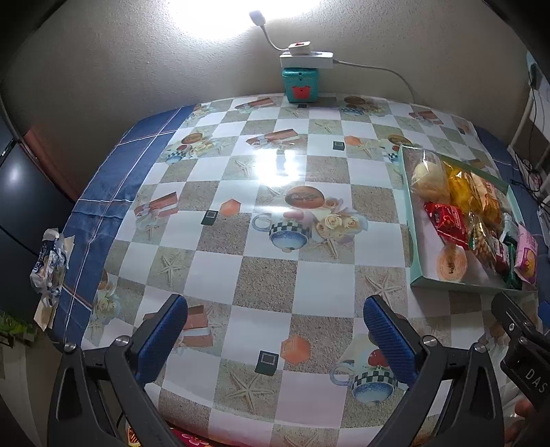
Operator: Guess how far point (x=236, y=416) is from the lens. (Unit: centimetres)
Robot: I'd estimate 15.6 centimetres.
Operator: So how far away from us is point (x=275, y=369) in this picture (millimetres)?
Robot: Looks like 181 millimetres.
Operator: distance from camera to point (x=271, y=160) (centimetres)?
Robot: 32.9 centimetres.
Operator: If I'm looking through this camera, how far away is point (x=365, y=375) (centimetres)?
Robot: Estimated at 16.4 centimetres.
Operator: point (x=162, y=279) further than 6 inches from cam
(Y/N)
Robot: Y
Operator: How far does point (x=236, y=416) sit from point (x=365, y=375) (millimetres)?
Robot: Approximately 138 millimetres.
